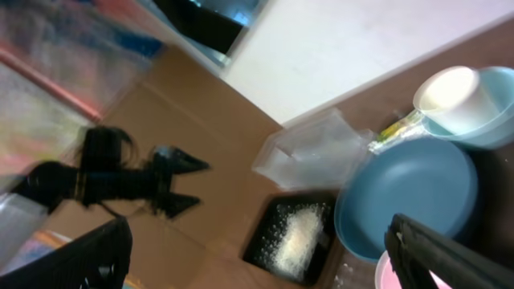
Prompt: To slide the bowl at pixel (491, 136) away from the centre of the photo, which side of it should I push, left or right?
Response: Left.

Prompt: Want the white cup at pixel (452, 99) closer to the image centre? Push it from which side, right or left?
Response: Right.

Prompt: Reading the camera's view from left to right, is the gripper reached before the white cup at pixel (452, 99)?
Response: Yes.

